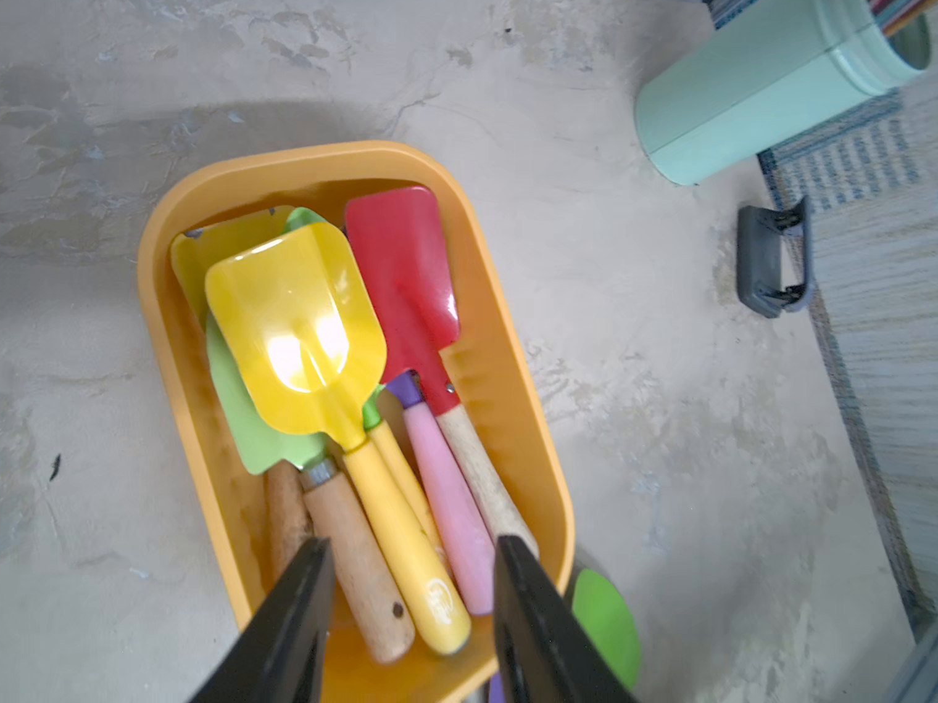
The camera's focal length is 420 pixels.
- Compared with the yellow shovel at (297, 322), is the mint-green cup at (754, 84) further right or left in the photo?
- Right.
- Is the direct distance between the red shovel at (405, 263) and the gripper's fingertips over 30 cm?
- No.
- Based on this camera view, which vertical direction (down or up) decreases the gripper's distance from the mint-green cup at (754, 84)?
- Up.
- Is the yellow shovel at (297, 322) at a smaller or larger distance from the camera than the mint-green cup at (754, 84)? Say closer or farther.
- Closer.
